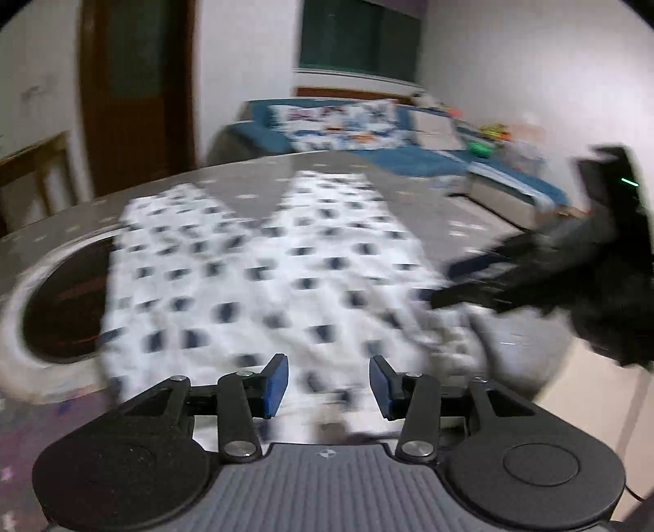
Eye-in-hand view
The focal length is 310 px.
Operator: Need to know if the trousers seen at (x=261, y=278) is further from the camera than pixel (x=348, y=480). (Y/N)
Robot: Y
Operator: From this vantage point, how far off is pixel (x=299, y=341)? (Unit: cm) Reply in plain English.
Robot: The camera sees pixel (x=299, y=341) at a depth of 22.7 centimetres.
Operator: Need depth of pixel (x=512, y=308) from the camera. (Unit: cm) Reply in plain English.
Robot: Pixel (x=512, y=308) has a depth from the camera of 18.3 centimetres.
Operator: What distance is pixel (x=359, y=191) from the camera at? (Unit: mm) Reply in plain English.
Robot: Seen from the camera, pixel (x=359, y=191) lies at a depth of 518 millimetres.
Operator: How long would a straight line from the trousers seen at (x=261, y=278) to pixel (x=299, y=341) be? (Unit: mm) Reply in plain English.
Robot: Between the trousers seen at (x=261, y=278) and pixel (x=299, y=341), the distance is 86 millimetres.
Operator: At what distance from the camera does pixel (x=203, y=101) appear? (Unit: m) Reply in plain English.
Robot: The z-distance from the camera to pixel (x=203, y=101) is 1.750 metres.
